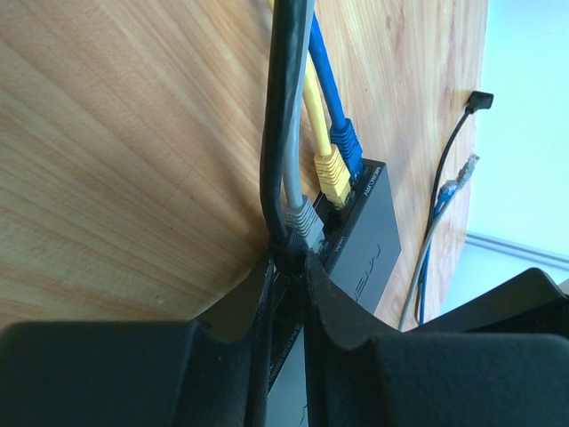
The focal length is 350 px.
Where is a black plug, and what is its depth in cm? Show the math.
Position in the image: (478, 100)
Edges: (468, 101), (491, 105)
Size in the image = √((491 - 468)² + (105 - 101)²) = 23 px
Physical size ≈ 3.0 cm
Distance from the camera = focal length · physical size / size in the image = 350 · 3.0 / 23 = 45.7 cm
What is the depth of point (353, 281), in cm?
17.9
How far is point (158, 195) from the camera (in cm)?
9.9
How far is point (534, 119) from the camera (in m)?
0.521
